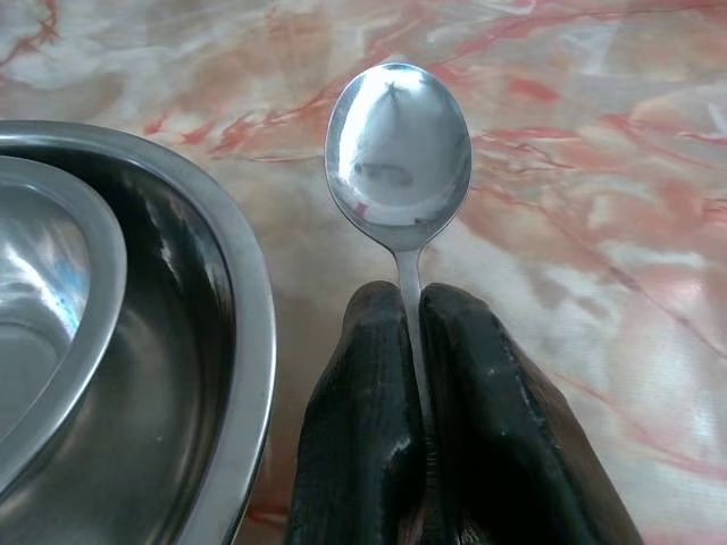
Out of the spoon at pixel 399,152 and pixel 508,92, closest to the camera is the spoon at pixel 399,152.
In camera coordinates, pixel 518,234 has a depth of 0.175m.
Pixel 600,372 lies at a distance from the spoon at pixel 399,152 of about 0.089m.
